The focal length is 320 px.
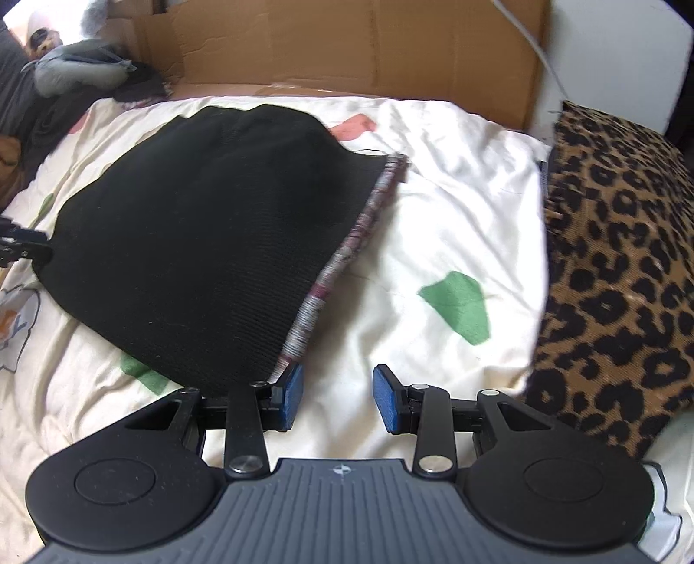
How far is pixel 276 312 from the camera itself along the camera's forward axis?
176 mm

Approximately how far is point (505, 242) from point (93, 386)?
330 mm

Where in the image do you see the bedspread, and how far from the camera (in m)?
(433, 208), 0.244 m

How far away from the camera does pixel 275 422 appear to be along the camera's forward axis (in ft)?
0.298

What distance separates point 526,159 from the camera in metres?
0.280

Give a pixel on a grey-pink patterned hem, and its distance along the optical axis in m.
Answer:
(347, 251), 0.204 m

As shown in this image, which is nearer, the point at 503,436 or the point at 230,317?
the point at 503,436

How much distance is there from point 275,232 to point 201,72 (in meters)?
0.661

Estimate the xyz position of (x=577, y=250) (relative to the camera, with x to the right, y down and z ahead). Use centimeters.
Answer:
(13.8, -2.6, 15.2)

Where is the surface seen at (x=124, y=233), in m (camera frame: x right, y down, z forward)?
(-0.186, -0.052, 0.225)

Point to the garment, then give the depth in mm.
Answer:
[208, 234], 210 mm

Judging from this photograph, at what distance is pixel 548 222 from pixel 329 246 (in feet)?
0.506

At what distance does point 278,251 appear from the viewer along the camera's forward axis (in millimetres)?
193

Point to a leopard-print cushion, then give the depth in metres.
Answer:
[607,269], 0.141 metres

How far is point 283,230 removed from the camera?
0.201m

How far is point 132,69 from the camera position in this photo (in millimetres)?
514

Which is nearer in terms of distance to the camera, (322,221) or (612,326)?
(612,326)

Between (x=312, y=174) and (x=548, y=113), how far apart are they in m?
0.341

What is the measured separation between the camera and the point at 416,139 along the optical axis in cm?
31.0

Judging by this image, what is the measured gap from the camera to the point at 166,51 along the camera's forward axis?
53.7cm
